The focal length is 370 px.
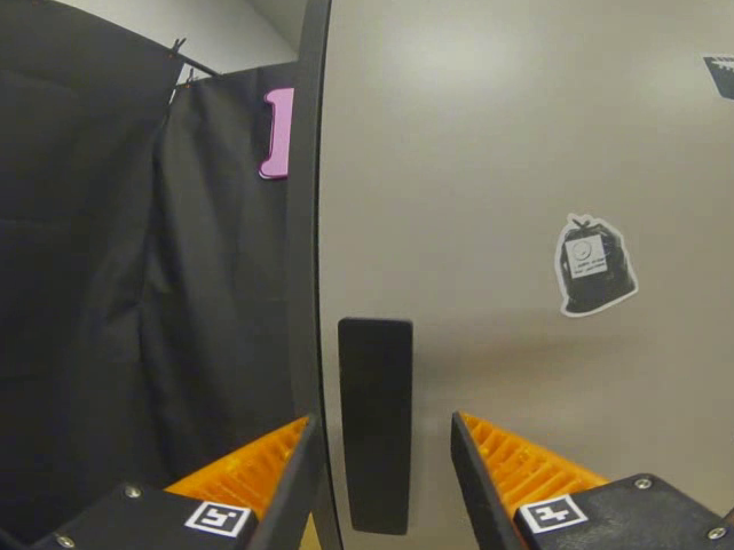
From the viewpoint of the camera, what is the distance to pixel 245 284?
99.8 cm

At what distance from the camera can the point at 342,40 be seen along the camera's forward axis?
187 millimetres

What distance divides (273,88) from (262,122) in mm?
158

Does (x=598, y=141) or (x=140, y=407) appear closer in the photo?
(x=598, y=141)

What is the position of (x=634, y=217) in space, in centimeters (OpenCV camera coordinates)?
(13.0, -3.1, 14.8)

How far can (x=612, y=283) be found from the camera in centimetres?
15.2

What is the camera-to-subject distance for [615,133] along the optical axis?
14.7cm

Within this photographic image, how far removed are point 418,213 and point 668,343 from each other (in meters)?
0.153

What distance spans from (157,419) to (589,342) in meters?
1.169

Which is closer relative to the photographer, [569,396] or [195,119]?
[569,396]

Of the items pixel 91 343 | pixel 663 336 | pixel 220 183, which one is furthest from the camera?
pixel 220 183

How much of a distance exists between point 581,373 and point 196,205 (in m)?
1.124

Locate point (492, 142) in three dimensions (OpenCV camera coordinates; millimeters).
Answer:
(61, -74, 166)

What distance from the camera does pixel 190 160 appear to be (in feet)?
3.518

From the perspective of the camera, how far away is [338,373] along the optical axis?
0.591 ft

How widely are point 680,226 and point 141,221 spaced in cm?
122.2

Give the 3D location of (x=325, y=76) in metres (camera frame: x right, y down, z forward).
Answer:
(-0.026, -0.132, 0.188)

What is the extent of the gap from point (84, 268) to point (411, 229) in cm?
100.7

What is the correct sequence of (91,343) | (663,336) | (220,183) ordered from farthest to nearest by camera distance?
(220,183), (91,343), (663,336)

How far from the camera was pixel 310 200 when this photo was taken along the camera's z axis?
186mm

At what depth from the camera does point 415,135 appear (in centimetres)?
17.7

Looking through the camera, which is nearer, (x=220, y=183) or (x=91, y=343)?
(x=91, y=343)

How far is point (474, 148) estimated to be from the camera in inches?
6.64
